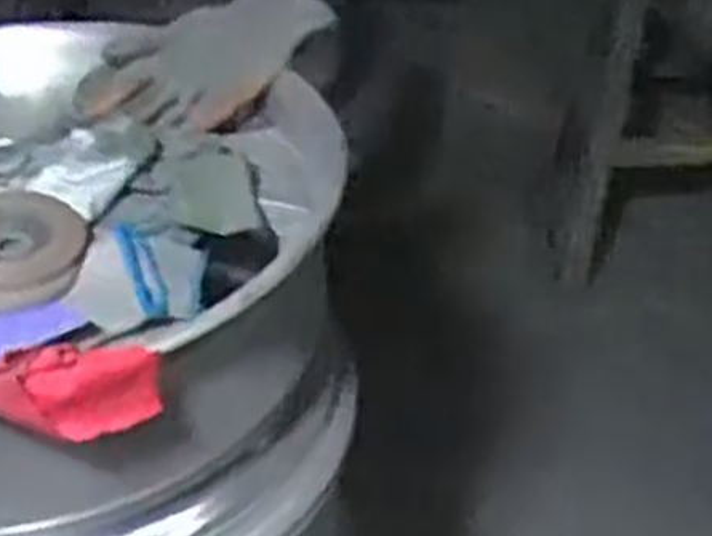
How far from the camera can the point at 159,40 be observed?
956 mm

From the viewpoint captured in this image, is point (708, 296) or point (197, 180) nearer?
point (197, 180)

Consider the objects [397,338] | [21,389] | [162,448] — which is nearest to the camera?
[21,389]

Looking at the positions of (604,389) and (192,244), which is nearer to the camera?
(192,244)

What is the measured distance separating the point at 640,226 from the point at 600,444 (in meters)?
0.350

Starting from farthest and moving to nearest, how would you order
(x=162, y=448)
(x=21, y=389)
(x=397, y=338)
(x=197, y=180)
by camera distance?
(x=397, y=338) > (x=197, y=180) > (x=162, y=448) > (x=21, y=389)

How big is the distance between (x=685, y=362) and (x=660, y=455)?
155 millimetres

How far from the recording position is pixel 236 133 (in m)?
0.939

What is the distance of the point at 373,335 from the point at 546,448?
1.125ft

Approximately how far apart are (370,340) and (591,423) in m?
0.385

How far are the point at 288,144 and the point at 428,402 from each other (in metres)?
1.030

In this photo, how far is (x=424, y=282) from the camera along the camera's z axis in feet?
6.176

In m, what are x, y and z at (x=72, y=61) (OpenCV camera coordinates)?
(-0.224, -0.163, 0.983)

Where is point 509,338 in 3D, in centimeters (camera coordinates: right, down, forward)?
(23.8, 10.9, 192.8)

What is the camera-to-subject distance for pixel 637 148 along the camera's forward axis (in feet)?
6.136

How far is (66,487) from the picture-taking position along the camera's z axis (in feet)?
2.593

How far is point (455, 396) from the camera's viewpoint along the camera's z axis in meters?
1.932

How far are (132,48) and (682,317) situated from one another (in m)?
1.217

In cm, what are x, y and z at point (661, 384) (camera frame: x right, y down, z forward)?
(48.1, 18.4, 195.5)

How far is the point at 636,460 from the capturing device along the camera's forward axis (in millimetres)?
1978

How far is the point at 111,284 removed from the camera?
77.2cm

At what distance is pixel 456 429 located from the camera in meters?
1.940
